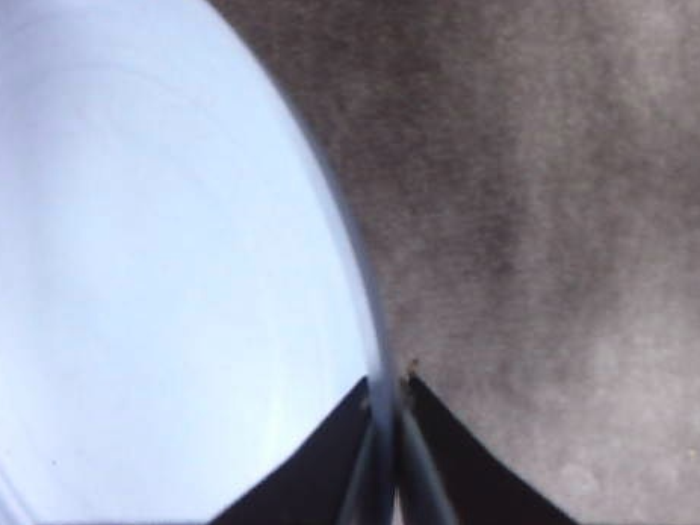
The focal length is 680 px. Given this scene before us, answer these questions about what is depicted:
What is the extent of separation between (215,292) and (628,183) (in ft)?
0.34

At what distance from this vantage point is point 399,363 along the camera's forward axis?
207 millimetres

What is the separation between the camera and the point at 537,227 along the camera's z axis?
17.5 cm

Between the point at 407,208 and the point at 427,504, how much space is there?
114mm

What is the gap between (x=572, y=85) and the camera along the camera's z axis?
0.17 m

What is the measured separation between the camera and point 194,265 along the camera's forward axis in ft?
0.57

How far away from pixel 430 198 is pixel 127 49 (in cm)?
8.6

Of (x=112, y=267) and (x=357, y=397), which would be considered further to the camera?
(x=112, y=267)

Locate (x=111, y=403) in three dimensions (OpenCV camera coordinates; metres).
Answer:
(-0.068, 0.040, 0.200)

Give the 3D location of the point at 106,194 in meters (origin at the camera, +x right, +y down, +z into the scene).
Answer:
(-0.063, -0.018, 0.182)

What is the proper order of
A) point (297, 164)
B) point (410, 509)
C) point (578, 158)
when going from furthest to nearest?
point (578, 158) > point (297, 164) > point (410, 509)

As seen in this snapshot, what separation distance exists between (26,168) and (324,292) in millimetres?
100

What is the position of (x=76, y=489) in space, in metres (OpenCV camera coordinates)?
(-0.082, 0.068, 0.210)

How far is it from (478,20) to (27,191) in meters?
0.13

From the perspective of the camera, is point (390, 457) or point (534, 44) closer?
point (390, 457)

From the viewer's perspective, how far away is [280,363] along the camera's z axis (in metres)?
0.16

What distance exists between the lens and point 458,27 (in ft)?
0.60

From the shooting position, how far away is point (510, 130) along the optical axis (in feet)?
0.58

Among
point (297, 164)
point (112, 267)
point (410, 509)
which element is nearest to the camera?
point (410, 509)

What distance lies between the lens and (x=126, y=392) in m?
0.20

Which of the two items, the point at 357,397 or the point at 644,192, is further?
the point at 644,192

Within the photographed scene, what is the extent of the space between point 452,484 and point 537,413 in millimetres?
100

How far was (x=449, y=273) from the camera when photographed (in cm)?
19.2
